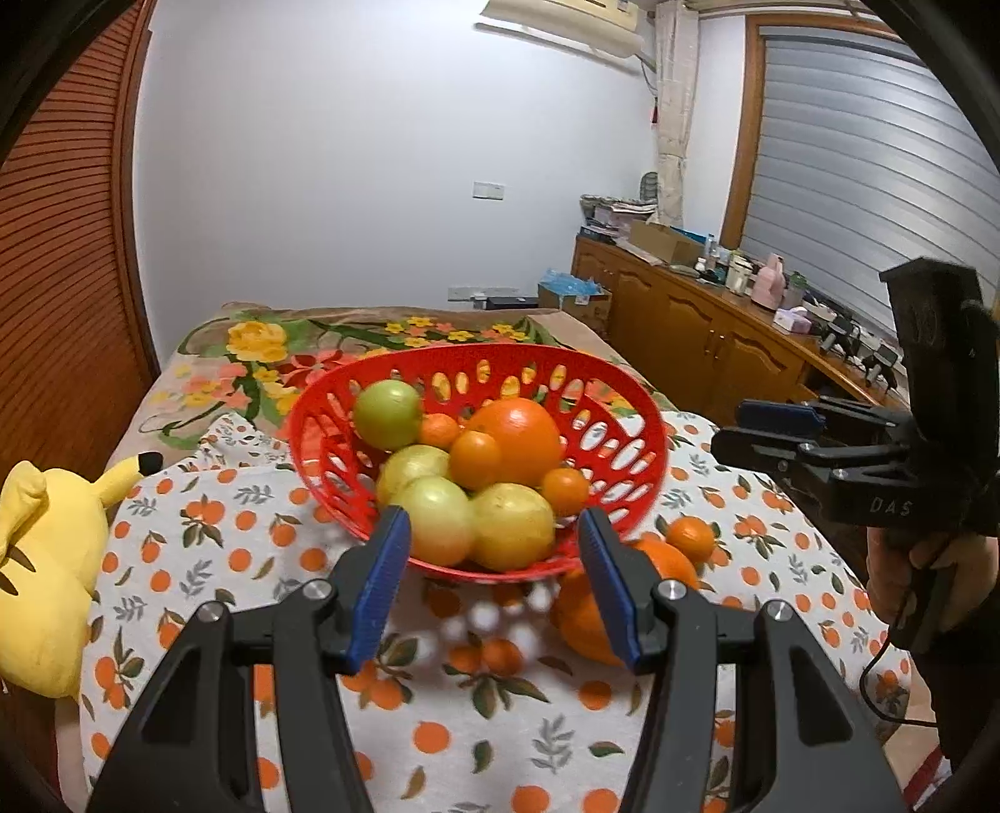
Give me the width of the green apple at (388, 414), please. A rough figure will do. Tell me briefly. 5 centimetres
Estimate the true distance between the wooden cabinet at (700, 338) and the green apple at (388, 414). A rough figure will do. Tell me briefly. ~151 centimetres
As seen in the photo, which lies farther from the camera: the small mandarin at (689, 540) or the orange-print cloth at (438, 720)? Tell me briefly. Probably the small mandarin.
